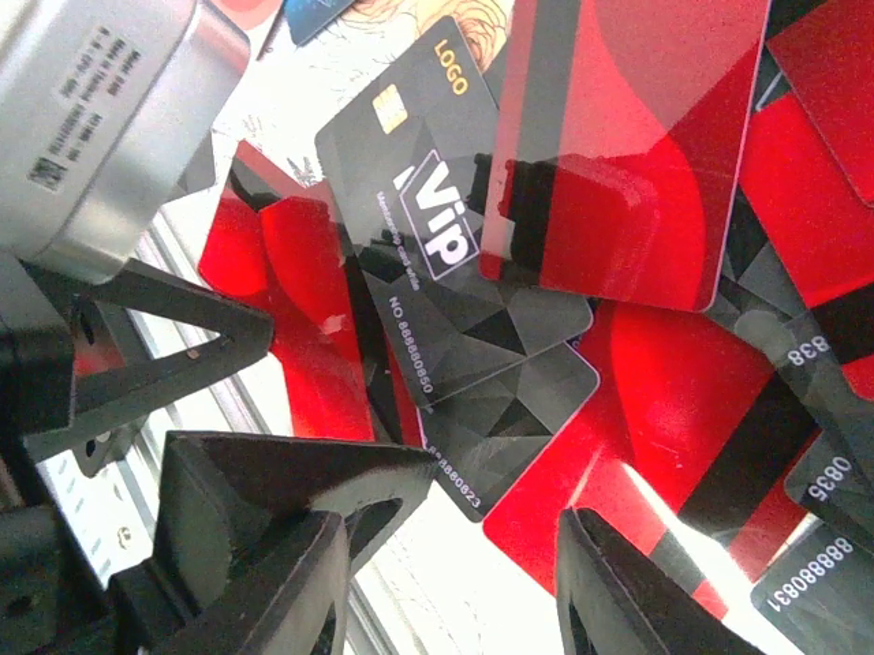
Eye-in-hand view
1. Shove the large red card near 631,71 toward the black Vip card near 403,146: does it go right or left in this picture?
Left
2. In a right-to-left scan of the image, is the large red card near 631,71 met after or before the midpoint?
Before
